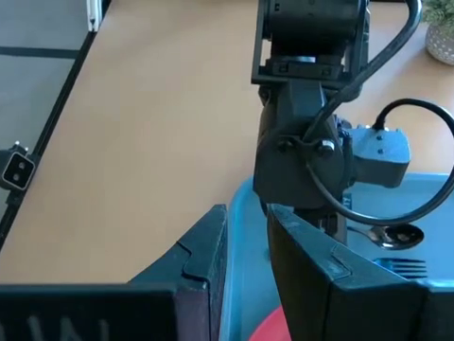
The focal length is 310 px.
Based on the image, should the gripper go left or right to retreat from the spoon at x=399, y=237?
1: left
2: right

1: left

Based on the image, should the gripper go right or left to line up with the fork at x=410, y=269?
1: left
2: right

2: right

